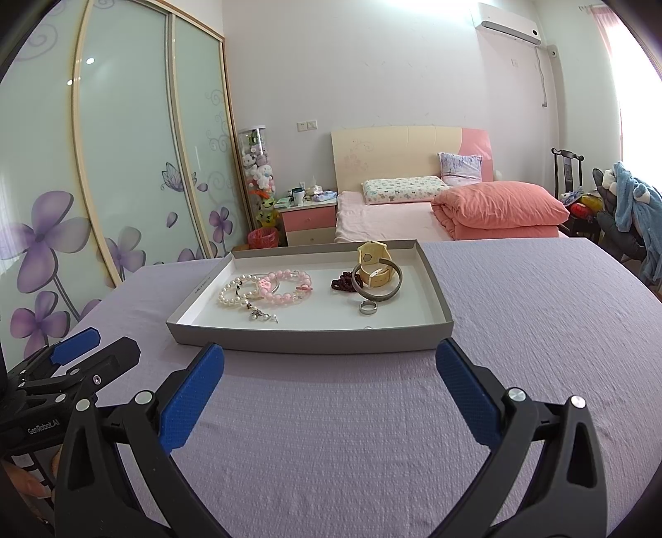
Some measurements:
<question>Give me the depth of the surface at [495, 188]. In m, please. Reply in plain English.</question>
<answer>The estimated depth of the surface at [495, 188] from the camera is 1.05 metres.</answer>
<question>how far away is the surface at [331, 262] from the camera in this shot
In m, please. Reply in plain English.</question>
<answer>The surface at [331, 262] appears at a camera distance of 0.42 metres.</answer>
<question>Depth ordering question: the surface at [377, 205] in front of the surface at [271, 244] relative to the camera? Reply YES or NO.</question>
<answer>YES</answer>
